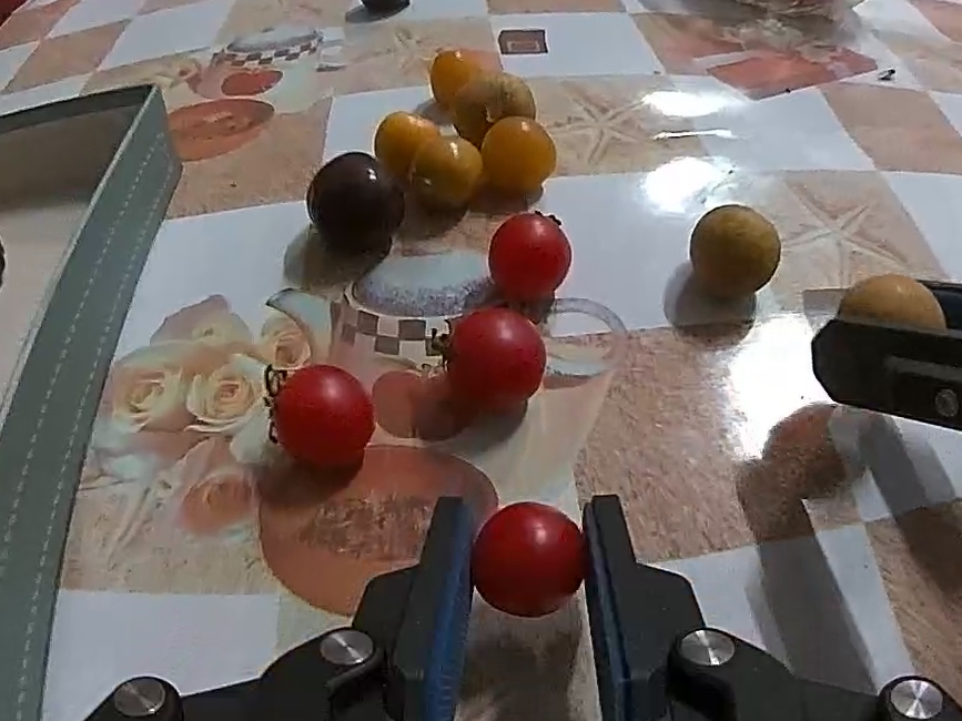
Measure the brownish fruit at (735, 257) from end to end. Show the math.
True size: about 2.4 cm
Edge pixels: (735, 204), (735, 296)
Apparent size = 296 - 204 = 92 px
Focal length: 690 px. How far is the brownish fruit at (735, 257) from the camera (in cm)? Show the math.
Depth = focal length * true size / apparent size = 690 * 2.4 / 92 = 18.0 cm
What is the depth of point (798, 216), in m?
0.206
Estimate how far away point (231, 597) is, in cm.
12.9
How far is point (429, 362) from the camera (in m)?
0.169
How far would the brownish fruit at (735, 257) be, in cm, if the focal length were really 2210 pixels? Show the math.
Depth = focal length * true size / apparent size = 2210 * 2.4 / 92 = 57.7 cm
